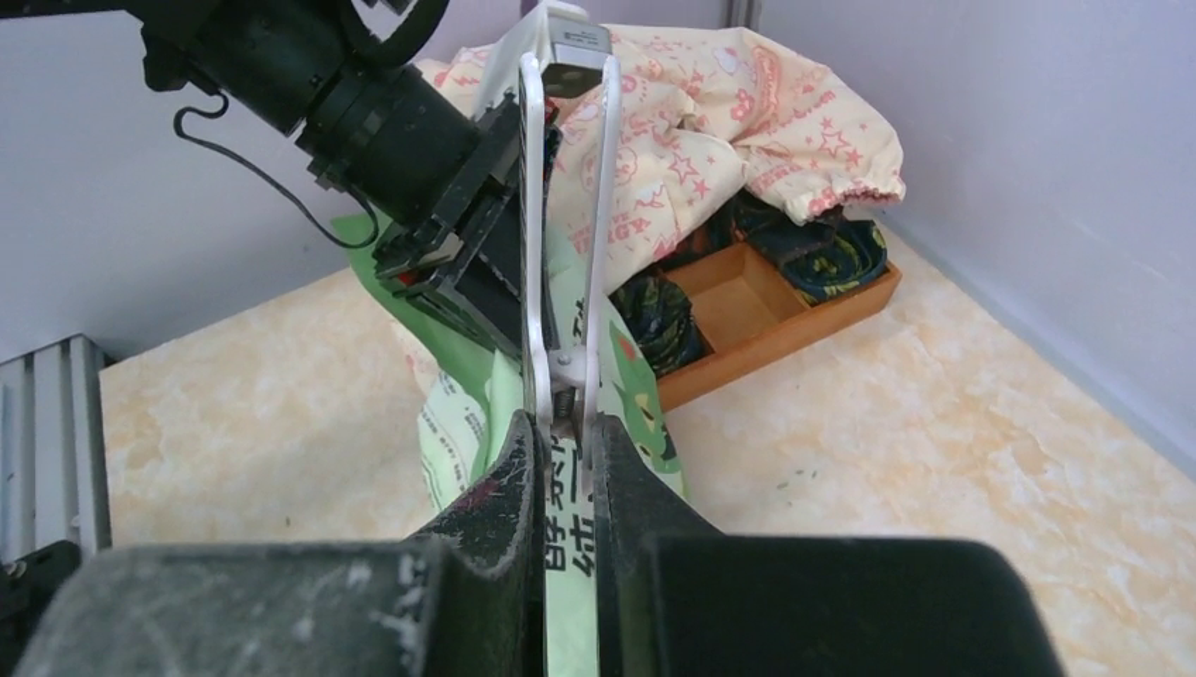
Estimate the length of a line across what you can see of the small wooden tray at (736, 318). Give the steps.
Physical size ≈ 10.3 cm
Edge pixels: (736, 244), (788, 353)
Size in pixels = sqrt((788 - 736)^2 + (353 - 244)^2) = 121 px
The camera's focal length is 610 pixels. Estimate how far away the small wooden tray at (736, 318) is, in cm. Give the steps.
Depth = focal length * physical size / size in pixels = 610 * 10.3 / 121 = 51.9 cm
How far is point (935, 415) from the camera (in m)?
0.470
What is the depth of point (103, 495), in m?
0.471
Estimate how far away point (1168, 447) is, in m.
0.442
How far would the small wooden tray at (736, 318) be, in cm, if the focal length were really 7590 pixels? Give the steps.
Depth = focal length * physical size / size in pixels = 7590 * 10.3 / 121 = 646.1 cm
